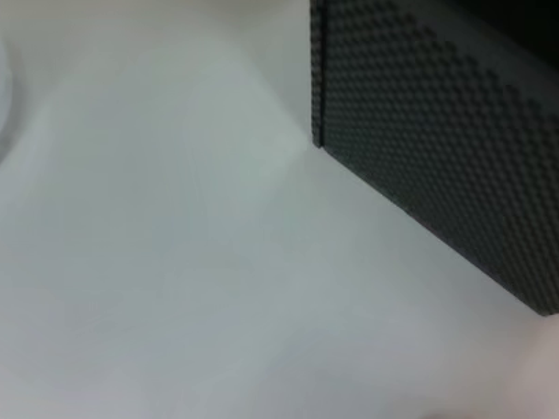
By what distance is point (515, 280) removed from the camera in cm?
19.1

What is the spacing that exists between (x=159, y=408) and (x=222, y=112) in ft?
0.251

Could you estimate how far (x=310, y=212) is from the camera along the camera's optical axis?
210 millimetres

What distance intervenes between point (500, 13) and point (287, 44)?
55mm

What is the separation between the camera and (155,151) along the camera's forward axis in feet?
0.704

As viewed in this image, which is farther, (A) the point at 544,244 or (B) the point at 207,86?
(B) the point at 207,86

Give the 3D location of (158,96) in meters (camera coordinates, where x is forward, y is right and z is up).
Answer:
(0.218, -0.032, 0.030)

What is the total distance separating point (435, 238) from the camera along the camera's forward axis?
207 mm

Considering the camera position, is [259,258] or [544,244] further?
[259,258]

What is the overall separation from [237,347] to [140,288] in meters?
0.028

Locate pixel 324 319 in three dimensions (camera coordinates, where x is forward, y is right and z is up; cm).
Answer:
(20.4, 1.1, -2.7)

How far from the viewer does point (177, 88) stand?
0.717 ft

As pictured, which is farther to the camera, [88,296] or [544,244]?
[88,296]

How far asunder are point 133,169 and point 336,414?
3.14 inches

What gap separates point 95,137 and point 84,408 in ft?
0.226

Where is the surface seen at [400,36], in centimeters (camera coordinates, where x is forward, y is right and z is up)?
(12.0, 1.7, 2.5)

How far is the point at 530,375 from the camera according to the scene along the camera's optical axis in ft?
0.654

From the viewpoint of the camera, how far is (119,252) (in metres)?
0.209

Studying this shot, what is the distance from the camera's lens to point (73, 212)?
21.1 centimetres

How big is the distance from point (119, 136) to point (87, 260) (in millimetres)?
34

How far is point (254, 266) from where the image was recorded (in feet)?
0.679
